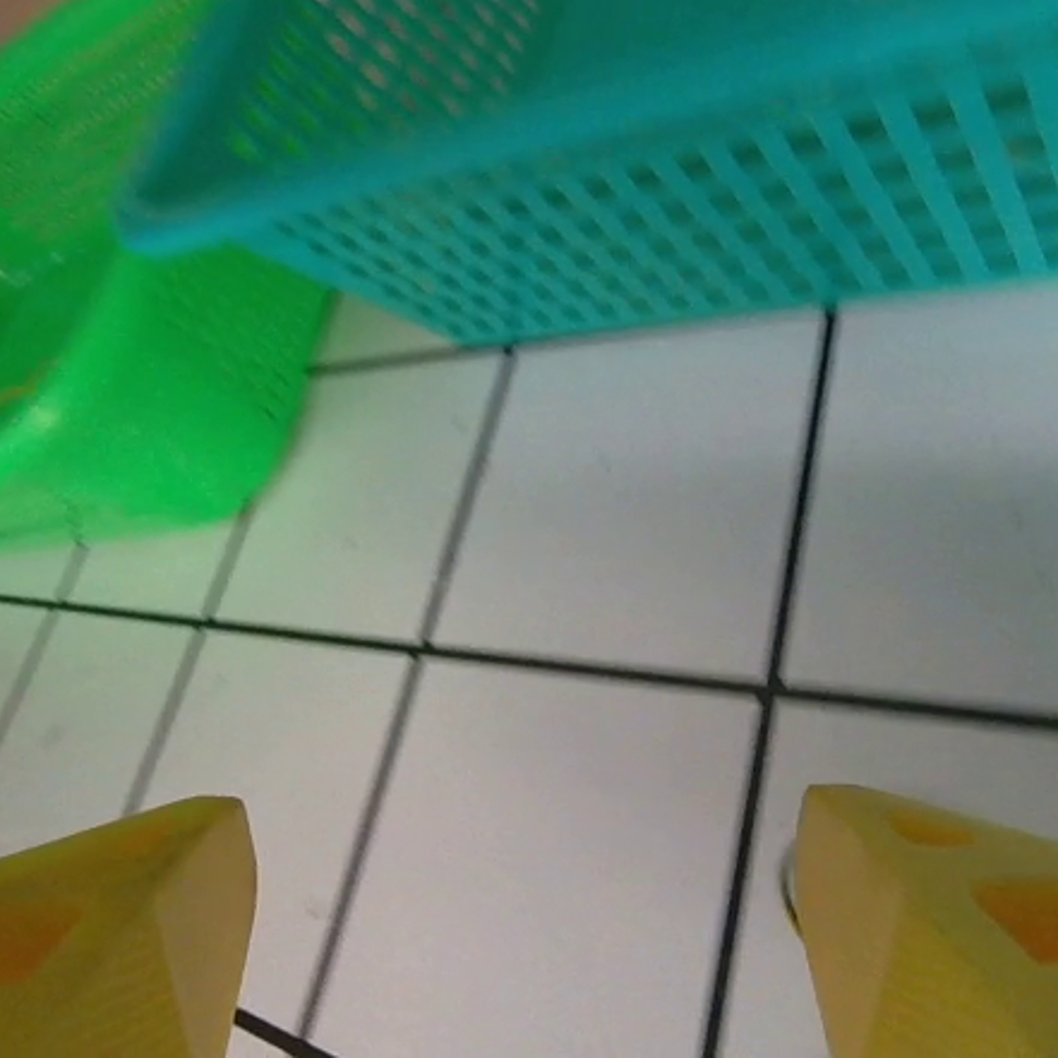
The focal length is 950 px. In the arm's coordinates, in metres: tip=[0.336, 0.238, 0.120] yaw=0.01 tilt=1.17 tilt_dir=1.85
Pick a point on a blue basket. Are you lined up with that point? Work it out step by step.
Blue basket: pixel (512, 123)
Spot straight below the gripper: (857, 986)
Offset right in the image ≈ 0.003 m
Offset up in the image ≈ 0.117 m
Image right, in the arm's axes = (cos(yaw), sin(yaw)) = (cos(0.01), sin(0.01)) = (1.000, 0.010)
Image up, in the arm's axes = (-sin(yaw), cos(yaw)) = (-0.010, 1.000)
Move = offset right * image right + offset up * image up = 0.003 * (1.000, 0.010) + 0.117 * (-0.010, 1.000) = (0.002, 0.117) m
New position = tip + move = (0.336, 0.238) + (0.002, 0.117) = (0.338, 0.355) m
Length of the move = sqrt(0.002^2 + 0.117^2) = 0.117 m
Lined up (within 0.02 m)? 0.117 >= 0.02, so no
